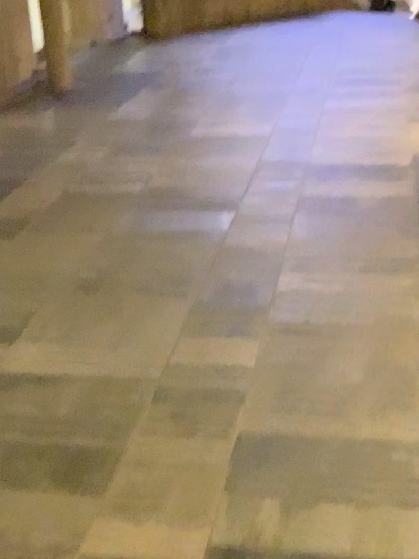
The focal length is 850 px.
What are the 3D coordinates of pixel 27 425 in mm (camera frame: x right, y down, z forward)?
(-558, 444, 2558)

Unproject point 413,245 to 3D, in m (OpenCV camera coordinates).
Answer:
(0.92, -0.15, 3.90)

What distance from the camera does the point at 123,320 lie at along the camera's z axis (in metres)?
3.23

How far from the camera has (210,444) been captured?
242 centimetres

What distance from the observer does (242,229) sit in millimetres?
4176

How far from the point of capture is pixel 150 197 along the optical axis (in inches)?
187

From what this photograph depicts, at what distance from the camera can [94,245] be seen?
4056 mm

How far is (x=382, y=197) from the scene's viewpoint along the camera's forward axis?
4.56 meters

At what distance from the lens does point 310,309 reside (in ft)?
10.7

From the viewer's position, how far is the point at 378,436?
243 centimetres

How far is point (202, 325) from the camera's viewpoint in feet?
10.4

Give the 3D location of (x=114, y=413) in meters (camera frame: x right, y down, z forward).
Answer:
(-0.29, 0.41, 2.61)
